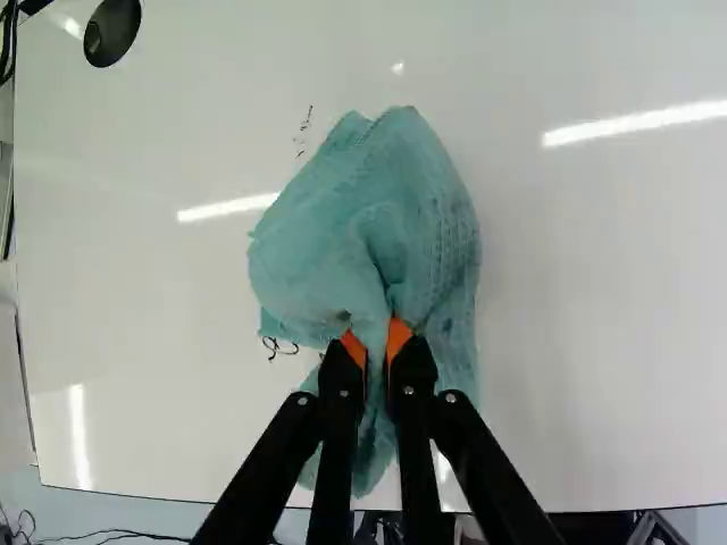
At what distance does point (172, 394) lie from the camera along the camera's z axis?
0.836ft

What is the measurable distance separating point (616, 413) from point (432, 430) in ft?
0.483

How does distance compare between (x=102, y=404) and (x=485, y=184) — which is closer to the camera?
(x=485, y=184)

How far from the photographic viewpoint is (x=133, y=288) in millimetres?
269

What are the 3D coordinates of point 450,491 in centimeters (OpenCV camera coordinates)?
(5.6, 15.2, 19.4)

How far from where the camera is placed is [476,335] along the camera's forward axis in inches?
7.64

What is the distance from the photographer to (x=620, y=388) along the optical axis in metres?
0.173

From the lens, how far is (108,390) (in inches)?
10.79

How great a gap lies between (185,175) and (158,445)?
0.860ft

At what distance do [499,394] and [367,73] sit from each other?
0.870 ft

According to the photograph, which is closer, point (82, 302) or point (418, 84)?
point (418, 84)

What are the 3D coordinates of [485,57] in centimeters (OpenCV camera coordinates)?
(8.2, -16.4, 19.5)

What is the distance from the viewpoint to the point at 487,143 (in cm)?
19.4

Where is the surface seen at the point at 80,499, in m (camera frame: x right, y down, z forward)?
(-1.625, 1.210, 1.406)

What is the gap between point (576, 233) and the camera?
18.1 centimetres

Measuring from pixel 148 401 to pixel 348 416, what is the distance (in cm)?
26.6

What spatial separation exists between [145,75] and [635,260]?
1.508 ft

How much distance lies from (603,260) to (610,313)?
3.5 cm

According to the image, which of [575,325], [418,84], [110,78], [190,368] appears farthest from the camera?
[110,78]

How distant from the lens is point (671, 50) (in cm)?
16.8

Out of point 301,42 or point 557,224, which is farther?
point 301,42

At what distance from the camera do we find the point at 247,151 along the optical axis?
9.49 inches

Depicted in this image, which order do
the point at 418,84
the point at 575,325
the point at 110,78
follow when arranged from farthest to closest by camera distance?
the point at 110,78 > the point at 418,84 > the point at 575,325
